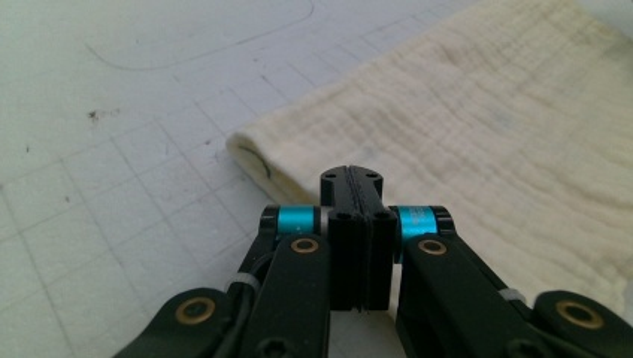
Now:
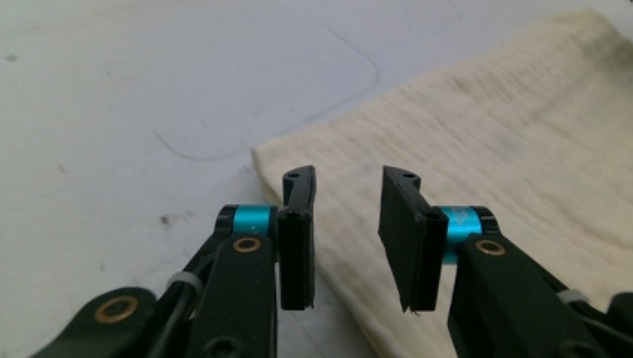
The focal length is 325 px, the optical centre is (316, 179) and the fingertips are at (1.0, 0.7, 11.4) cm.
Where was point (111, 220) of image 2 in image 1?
[38, 113]
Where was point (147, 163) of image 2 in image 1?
[77, 70]
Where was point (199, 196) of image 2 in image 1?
[128, 97]
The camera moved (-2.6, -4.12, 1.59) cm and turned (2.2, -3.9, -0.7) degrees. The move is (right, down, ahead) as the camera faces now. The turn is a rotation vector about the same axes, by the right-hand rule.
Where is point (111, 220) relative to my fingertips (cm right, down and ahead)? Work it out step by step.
Match in image 1: (38, 113)
Lens distortion: small
Without the rotation = (38, 113) rotated by (-2.2, 3.9, 0.7) degrees = (77, 126)
Shift in y = 126 - 220 = -94 px
Pixels from centre = 126 - 179 = -53 px
Depth = (focal length * move down - pixels from centre * move ahead) / shift = (325 * (-4.12) - (-53) * 1.59) / (-94) = (-1339 - (-84.27)) / (-94) = -1254.73 / (-94) = 13.3 cm
Right of the camera = (x - centre x) * depth / focal length = (111 - 316) * 13.3 / 325 = -8.4 cm
Down from the camera = (y - centre y) * depth / focal length = (220 - 179) * 13.3 / 325 = 1.7 cm
From the fingertips = (right, down, depth) - fingertips = (-8.4, 1.7, 13.3) - (1.0, 0.7, 11.4) = (-9.4, 1.0, 1.9) cm
Between the fingers? no
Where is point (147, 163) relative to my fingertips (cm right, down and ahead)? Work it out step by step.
Match in image 1: (77, 70)
Lens distortion: small
Without the rotation = (77, 70) rotated by (-2.2, 3.9, 0.7) degrees = (113, 86)
Shift in y = 86 - 163 = -77 px
Pixels from centre = 86 - 179 = -93 px
Depth = (focal length * move down - pixels from centre * move ahead) / shift = (325 * (-4.12) - (-93) * 1.59) / (-77) = (-1339 - (-147.87)) / (-77) = -1191.13 / (-77) = 15.5 cm
Right of the camera = (x - centre x) * depth / focal length = (147 - 316) * 15.5 / 325 = -8.1 cm
Down from the camera = (y - centre y) * depth / focal length = (163 - 179) * 15.5 / 325 = -0.8 cm
From the fingertips = (right, down, depth) - fingertips = (-8.1, -0.8, 15.5) - (1.0, 0.7, 11.4) = (-9.1, -1.5, 4.1) cm
Between the fingers? no
